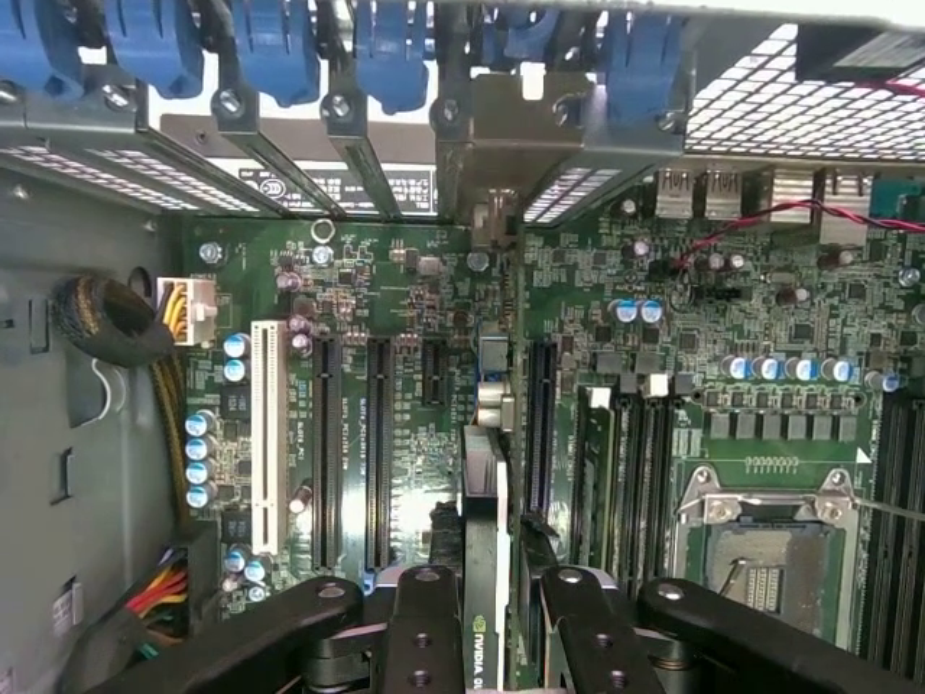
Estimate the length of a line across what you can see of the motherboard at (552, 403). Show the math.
True size ≈ 28.0 cm
Endpoints: (188, 380), (907, 427)
Size in the image = √((907 - 188)² + (427 - 380)²) = 721 px
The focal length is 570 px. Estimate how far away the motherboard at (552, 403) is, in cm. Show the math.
Depth = focal length × true size / size in the image = 570 × 28.0 / 721 = 22.1 cm
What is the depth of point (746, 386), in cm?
22.3
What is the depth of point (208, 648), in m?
0.08
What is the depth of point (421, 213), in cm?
20.2
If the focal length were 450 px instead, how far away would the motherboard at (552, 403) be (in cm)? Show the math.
Depth = focal length × true size / size in the image = 450 × 28.0 / 721 = 17.5 cm
